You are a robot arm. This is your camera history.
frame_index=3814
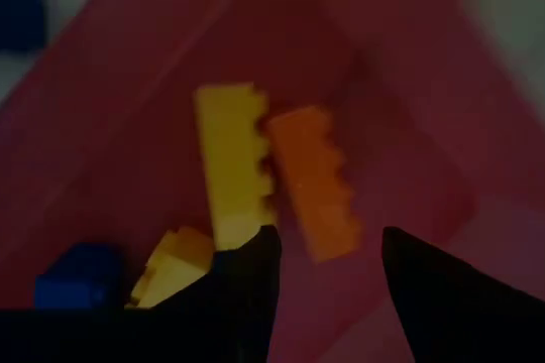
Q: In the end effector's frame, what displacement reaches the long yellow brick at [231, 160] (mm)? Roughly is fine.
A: 38 mm to the left, 21 mm up and 23 mm forward
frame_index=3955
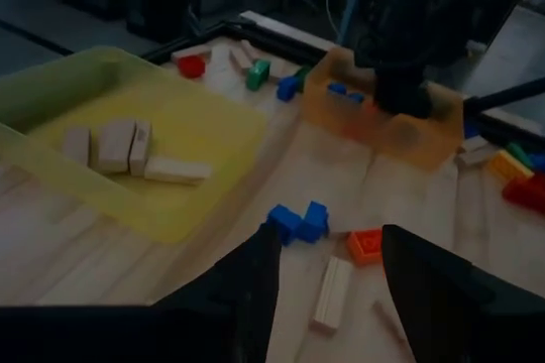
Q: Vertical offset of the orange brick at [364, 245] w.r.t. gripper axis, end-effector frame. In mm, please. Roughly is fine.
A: 127 mm down
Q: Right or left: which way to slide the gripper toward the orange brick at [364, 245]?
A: right
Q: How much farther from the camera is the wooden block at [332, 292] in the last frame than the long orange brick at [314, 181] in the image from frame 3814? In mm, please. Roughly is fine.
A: 182 mm
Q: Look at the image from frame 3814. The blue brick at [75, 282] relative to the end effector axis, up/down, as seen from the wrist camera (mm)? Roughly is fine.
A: 26 mm down
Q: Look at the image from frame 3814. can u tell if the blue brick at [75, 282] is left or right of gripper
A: left
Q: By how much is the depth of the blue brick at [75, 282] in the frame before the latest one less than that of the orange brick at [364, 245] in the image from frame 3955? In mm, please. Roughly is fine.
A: 223 mm
